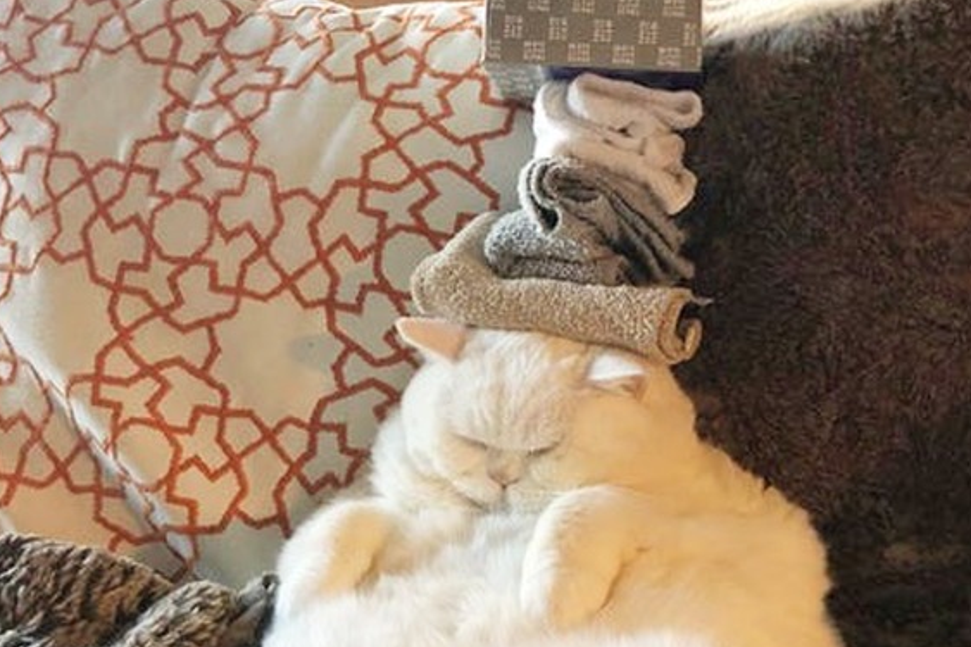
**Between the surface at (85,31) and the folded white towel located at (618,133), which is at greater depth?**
surface at (85,31)

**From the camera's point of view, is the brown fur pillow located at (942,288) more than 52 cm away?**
yes

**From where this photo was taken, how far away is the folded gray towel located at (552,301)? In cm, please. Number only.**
103.2

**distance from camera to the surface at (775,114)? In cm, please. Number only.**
105.8

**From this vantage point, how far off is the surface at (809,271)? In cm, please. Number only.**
105.3

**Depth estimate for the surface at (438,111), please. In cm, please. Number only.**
117.1

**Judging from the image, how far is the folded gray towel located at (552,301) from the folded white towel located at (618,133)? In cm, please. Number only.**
9.7

